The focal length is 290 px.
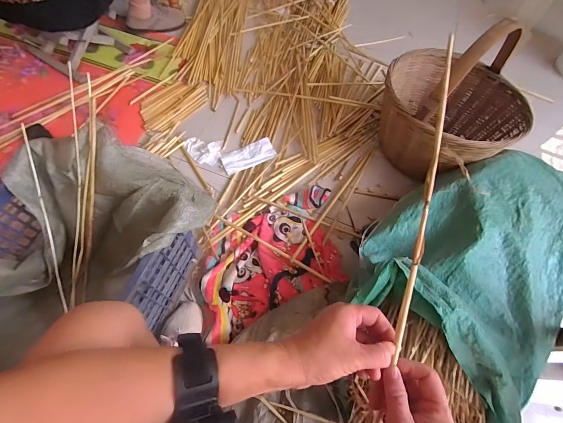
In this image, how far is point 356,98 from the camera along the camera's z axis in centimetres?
115.0

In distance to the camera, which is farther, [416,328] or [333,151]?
[333,151]

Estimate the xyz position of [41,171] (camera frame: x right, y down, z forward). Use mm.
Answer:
(-485, -80, 588)

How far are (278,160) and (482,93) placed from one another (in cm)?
72.3

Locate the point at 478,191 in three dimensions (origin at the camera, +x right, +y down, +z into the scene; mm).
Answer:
(498, -51, 736)

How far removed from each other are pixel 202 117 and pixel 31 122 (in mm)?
542

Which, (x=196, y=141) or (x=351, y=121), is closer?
(x=196, y=141)

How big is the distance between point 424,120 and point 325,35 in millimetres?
745

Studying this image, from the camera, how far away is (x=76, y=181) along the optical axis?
57.2 cm

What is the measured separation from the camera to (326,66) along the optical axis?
1197mm

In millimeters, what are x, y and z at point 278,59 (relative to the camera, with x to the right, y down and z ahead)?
(-12, -630, 1212)

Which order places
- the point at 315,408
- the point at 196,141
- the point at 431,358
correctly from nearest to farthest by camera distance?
1. the point at 431,358
2. the point at 315,408
3. the point at 196,141

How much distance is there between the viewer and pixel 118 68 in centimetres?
107.9

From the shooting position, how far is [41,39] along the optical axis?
1.103m

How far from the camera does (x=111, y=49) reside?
1.130 metres

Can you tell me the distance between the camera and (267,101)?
111.0 cm

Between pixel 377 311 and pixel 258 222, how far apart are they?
1.862 ft

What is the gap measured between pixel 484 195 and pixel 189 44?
3.871 feet

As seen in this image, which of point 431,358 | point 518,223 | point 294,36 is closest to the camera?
point 431,358

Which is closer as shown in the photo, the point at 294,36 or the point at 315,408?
the point at 315,408

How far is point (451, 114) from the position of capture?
3.577 ft

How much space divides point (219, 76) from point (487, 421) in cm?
124.3

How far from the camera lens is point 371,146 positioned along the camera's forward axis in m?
1.055
